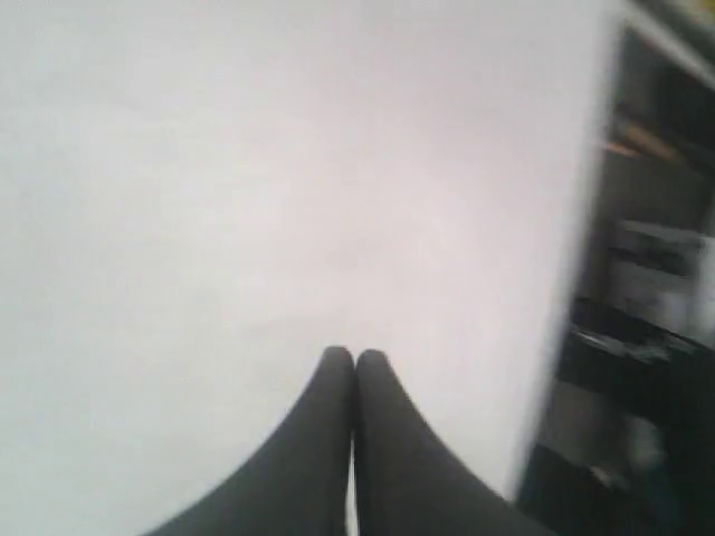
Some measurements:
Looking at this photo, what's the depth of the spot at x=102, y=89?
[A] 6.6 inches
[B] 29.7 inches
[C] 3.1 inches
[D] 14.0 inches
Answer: A
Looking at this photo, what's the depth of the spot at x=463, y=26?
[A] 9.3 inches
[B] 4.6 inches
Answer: A
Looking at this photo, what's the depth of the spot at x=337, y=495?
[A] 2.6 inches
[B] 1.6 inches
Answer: A
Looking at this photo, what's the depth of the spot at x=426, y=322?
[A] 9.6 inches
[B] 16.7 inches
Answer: A
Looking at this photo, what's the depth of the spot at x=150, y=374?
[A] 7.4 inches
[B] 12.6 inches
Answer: A
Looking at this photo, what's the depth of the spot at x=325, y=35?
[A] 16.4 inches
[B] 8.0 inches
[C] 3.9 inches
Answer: B
